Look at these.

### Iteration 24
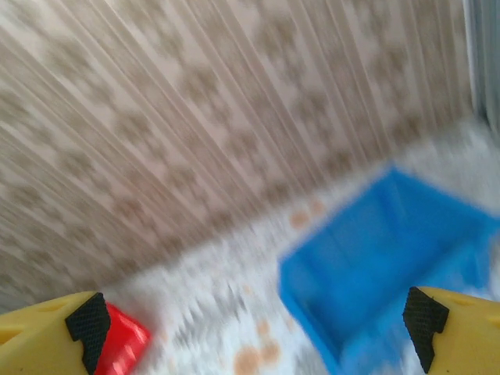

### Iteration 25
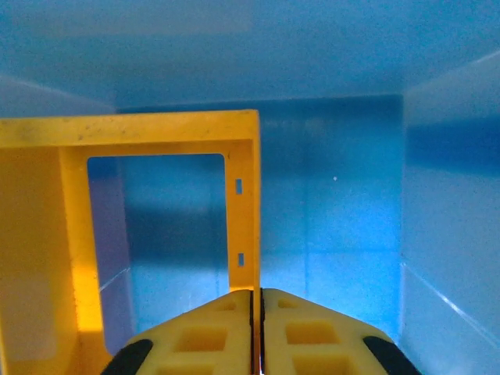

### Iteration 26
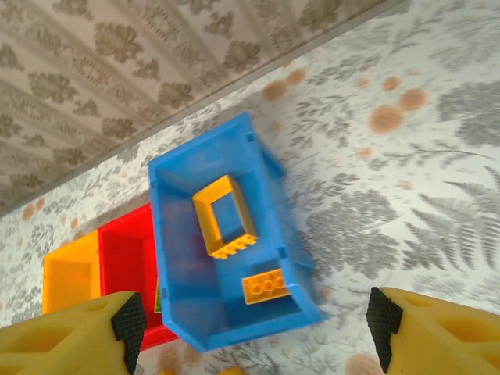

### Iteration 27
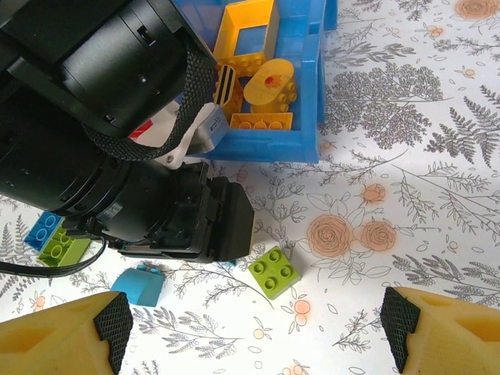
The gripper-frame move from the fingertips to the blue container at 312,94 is 45 millimetres to the right, 39 millimetres up and 165 millimetres forward.
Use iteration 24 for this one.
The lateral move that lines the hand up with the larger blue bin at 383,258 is 196 millimetres to the right.
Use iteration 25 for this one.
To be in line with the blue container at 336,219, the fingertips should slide 36 millimetres to the right.
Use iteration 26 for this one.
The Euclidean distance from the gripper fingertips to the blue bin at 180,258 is 294 millimetres.
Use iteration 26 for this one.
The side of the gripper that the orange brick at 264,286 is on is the right.
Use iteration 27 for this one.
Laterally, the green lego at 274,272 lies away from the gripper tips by 18 millimetres to the right.
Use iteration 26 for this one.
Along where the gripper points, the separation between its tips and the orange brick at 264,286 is 219 millimetres.
